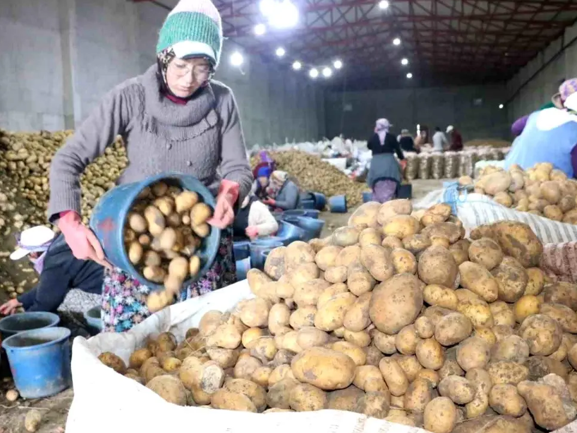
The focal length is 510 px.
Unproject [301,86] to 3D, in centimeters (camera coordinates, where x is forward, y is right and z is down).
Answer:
(2369, 62, -606)

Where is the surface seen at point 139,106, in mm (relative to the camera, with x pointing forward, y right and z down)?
(1912, -555, -410)

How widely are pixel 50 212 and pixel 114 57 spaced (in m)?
9.49

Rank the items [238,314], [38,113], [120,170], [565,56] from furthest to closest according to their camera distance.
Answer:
[565,56]
[38,113]
[120,170]
[238,314]

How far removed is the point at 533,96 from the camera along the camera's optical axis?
21.6 metres

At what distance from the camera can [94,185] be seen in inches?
221

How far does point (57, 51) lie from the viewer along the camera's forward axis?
28.8ft

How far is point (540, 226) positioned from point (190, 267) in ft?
5.14

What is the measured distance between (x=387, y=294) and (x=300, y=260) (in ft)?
1.33

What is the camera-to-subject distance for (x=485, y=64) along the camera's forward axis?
2366cm

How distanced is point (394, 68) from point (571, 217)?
926 inches

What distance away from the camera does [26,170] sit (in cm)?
500

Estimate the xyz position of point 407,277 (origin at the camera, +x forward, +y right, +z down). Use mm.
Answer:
(1227, 288, 148)

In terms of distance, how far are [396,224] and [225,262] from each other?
36.4 inches

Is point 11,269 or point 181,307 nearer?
point 181,307

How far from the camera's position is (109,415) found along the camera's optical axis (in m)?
1.08

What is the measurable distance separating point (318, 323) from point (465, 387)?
0.38m

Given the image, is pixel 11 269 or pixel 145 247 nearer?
pixel 145 247

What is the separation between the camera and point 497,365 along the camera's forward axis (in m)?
1.11

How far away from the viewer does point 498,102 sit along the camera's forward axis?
89.0ft

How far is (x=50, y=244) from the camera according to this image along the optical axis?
131 inches

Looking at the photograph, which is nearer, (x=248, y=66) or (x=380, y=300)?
(x=380, y=300)

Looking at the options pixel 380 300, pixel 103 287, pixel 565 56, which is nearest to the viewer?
pixel 380 300
